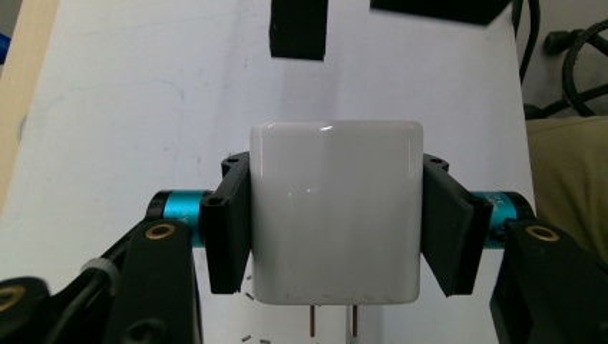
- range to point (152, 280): 2 in.
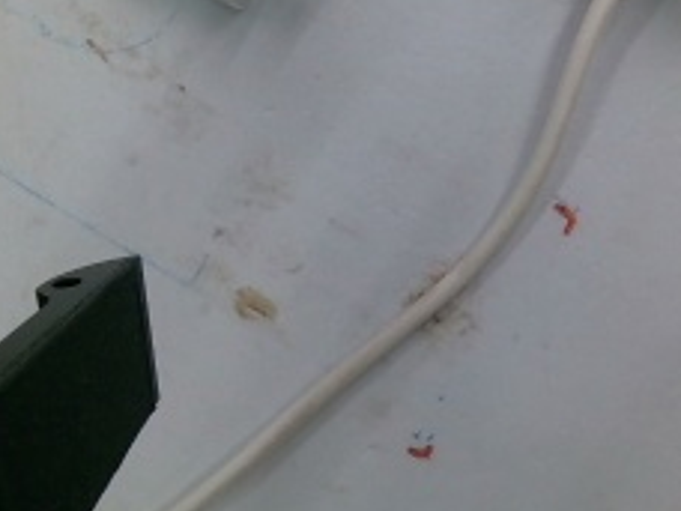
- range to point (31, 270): 10 in.
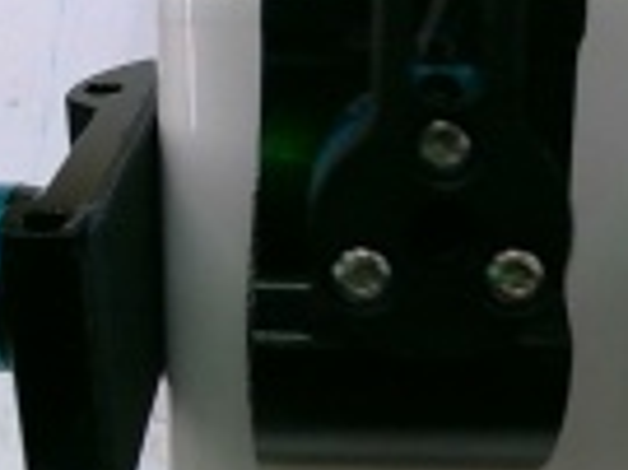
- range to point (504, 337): 3 in.
